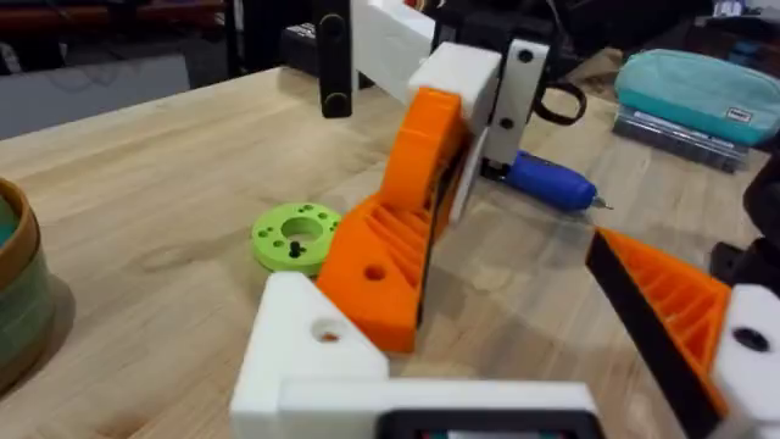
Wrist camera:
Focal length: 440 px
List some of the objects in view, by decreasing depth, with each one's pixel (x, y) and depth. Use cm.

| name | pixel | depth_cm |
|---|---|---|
| teal pencil case | [722, 99] | 68.2 |
| blue screwdriver | [562, 188] | 50.9 |
| green plastic disc | [287, 237] | 42.3 |

